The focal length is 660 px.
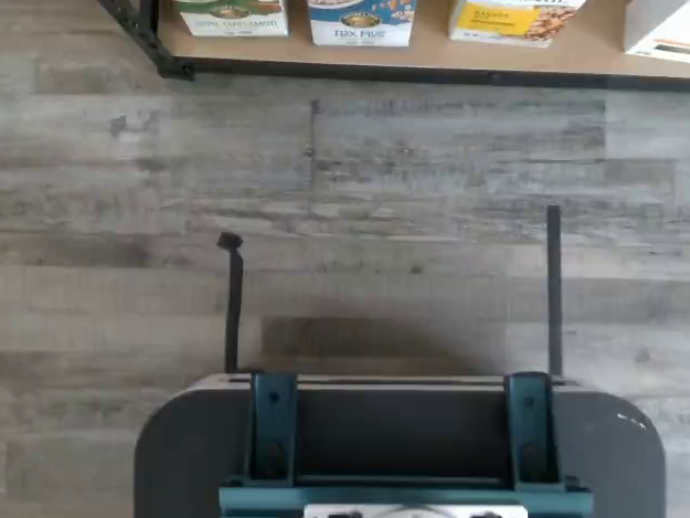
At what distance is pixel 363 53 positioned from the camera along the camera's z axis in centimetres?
89.2

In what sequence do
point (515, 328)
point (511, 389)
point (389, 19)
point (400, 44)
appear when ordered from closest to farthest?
1. point (511, 389)
2. point (389, 19)
3. point (400, 44)
4. point (515, 328)

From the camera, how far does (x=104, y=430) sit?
3.168 feet

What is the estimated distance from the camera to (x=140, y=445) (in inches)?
24.91

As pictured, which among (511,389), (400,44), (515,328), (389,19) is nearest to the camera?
(511,389)

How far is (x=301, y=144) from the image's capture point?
0.968 m

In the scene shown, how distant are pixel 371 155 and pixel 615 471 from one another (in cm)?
53.1

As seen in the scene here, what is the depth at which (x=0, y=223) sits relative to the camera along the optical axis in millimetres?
979

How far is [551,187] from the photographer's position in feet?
3.135

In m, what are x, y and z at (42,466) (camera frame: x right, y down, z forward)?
(-0.434, 0.298, 0.966)

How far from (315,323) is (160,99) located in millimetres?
392

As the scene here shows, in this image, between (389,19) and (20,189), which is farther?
(20,189)

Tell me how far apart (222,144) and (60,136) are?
0.235m

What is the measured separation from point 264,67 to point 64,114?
304 millimetres

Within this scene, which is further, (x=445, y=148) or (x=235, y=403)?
(x=445, y=148)

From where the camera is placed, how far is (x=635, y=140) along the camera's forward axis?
95.6 cm

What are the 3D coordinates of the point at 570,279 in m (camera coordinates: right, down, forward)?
(0.323, 0.030, 0.951)

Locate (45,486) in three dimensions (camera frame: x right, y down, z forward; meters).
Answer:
(-0.429, 0.326, 0.964)

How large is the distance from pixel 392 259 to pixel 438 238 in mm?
73

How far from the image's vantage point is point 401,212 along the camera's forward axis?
3.149 feet

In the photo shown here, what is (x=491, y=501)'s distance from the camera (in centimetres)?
56.7

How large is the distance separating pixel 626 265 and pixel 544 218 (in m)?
0.134

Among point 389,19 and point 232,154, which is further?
point 232,154
